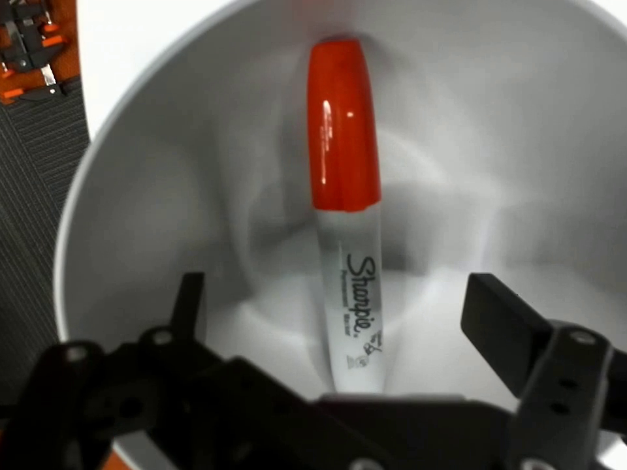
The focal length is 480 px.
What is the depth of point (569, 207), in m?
0.153
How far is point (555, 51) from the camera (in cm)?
11.9
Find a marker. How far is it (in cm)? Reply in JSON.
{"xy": [348, 196], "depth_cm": 15.0}
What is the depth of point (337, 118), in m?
0.143
